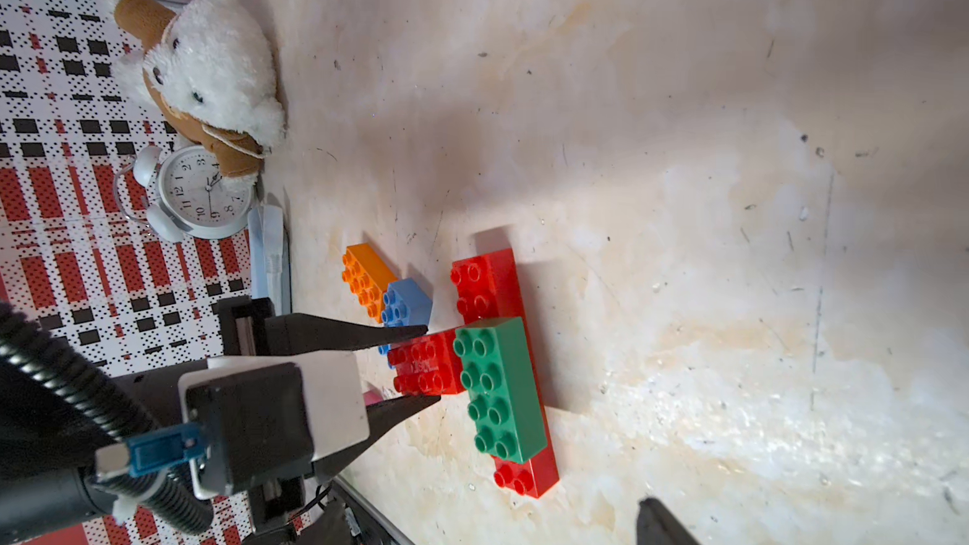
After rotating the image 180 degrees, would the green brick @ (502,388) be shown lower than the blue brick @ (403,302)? no
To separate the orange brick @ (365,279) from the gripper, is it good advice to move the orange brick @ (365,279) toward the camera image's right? no
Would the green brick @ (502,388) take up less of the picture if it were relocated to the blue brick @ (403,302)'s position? yes
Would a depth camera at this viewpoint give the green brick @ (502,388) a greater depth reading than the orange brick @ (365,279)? no
